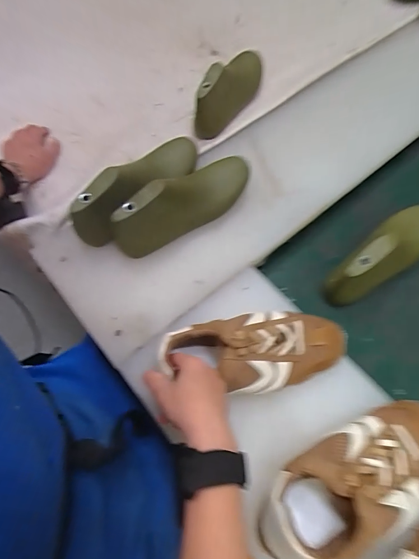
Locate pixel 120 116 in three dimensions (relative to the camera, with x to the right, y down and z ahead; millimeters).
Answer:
(-186, -338, 678)

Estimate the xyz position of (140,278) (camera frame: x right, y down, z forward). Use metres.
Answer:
(-0.104, -0.002, 0.491)

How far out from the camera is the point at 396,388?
1.529 feet

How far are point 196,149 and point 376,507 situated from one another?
1.805 ft

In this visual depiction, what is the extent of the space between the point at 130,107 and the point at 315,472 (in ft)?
2.310

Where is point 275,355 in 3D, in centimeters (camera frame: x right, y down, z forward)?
(8.0, 9.3, 39.7)

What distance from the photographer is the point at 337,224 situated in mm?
585

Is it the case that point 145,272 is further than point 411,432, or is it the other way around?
point 145,272

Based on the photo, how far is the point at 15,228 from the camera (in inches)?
20.14

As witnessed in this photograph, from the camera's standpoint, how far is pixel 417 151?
67.3cm

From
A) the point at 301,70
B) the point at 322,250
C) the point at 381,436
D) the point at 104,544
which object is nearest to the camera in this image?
the point at 104,544

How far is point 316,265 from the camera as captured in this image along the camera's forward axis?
1.811 feet

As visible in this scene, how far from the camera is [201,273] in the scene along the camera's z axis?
50.1cm

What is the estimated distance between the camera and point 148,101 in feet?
2.184

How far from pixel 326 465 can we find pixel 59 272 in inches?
17.16

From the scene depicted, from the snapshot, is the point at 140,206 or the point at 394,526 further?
the point at 140,206

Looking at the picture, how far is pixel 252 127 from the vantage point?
623 millimetres

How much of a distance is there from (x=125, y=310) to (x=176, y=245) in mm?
127

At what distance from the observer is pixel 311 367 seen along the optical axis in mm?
413

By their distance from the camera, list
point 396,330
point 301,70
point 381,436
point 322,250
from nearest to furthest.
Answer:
point 381,436
point 396,330
point 322,250
point 301,70

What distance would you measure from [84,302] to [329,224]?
42.9 cm

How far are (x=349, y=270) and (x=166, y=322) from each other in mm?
270

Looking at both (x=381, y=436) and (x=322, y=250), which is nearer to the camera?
(x=381, y=436)
